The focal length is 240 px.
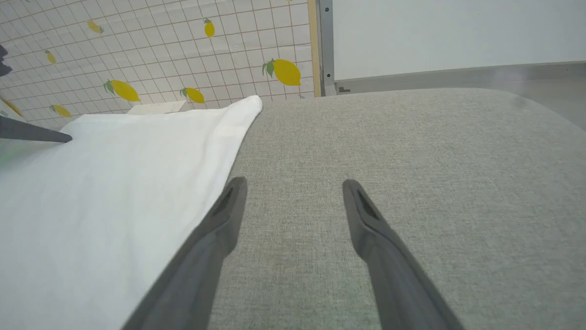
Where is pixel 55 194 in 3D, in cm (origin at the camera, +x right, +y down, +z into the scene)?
(-22.5, 2.8, 21.5)

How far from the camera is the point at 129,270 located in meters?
0.150

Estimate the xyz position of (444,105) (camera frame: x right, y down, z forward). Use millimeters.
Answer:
(163, -64, 263)

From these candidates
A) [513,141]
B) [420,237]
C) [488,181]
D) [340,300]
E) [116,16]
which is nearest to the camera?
[340,300]

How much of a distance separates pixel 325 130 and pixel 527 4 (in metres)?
0.933

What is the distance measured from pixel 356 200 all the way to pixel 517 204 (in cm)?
13.9

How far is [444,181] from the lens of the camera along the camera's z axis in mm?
178

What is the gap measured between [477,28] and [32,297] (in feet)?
3.641

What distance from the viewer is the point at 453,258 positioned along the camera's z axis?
13.7cm

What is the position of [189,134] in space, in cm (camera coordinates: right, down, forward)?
(-11.6, -3.4, 26.6)

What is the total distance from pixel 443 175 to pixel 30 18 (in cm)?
113.8

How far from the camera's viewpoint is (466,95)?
0.281 metres

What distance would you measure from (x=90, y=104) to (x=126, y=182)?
0.950 metres

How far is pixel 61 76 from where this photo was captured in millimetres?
804

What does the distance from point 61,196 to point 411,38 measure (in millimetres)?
953

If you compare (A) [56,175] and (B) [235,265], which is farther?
(A) [56,175]

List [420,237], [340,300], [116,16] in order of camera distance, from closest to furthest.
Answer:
[340,300], [420,237], [116,16]

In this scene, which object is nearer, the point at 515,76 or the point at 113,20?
the point at 113,20

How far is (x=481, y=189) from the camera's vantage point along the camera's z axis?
0.558ft

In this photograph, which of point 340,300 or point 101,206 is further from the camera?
point 101,206

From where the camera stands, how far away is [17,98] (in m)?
0.881

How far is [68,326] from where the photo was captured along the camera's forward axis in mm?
129

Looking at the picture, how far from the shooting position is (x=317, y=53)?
70.4 centimetres
